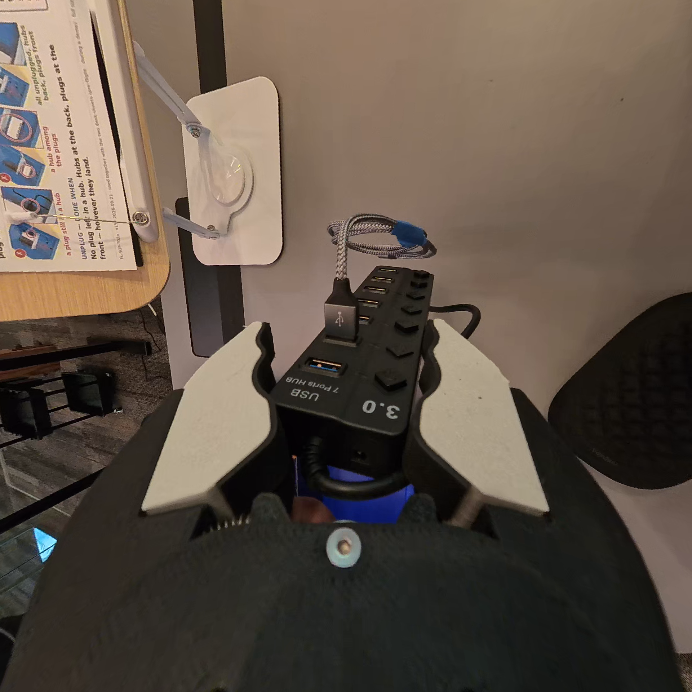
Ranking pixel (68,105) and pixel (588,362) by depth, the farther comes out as pixel (588,362).
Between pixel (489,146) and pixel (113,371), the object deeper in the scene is pixel (113,371).
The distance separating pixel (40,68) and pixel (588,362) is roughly 54cm.
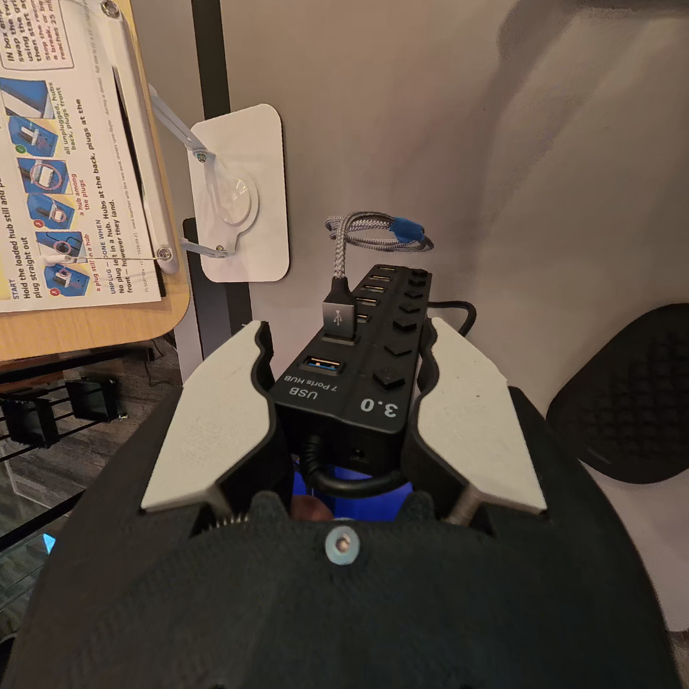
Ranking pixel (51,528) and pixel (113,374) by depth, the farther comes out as pixel (51,528).
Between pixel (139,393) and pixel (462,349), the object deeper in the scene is pixel (139,393).
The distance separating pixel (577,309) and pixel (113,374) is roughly 235cm.
